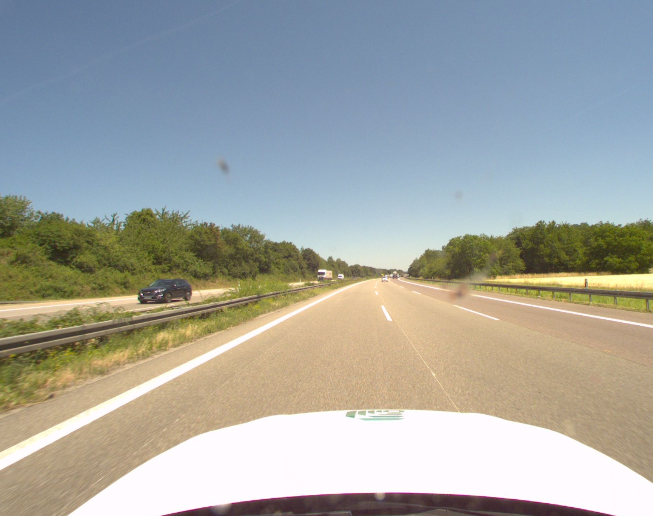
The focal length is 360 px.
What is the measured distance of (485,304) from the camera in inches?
742

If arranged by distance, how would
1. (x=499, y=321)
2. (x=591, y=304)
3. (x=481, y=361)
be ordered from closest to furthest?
(x=481, y=361)
(x=499, y=321)
(x=591, y=304)

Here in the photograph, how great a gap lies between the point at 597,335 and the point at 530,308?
8.24 meters

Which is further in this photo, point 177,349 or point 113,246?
point 113,246

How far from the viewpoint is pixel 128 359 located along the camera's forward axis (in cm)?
731

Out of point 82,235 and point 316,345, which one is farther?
point 82,235

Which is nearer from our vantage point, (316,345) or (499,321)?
(316,345)

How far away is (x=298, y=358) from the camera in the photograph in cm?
692

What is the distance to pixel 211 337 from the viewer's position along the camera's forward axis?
9635 millimetres

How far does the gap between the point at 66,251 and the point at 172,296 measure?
2011 cm

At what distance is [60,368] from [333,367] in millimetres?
4417

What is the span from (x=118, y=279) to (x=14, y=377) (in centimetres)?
4152

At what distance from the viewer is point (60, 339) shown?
716 cm

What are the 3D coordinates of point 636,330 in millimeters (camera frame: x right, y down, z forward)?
(8544, 1956, 8933)

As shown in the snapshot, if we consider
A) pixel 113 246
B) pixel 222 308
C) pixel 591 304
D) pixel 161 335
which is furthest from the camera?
pixel 113 246

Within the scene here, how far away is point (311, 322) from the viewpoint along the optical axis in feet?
41.0

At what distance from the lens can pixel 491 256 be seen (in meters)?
75.6

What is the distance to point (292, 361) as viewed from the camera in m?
6.70

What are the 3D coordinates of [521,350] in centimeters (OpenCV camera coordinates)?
(403, 188, 697)

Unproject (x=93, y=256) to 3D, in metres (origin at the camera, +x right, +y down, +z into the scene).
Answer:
(-24.01, -0.05, 41.36)

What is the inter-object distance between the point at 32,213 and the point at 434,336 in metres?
71.0

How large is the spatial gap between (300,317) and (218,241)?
57088 mm

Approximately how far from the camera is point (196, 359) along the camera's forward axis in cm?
717
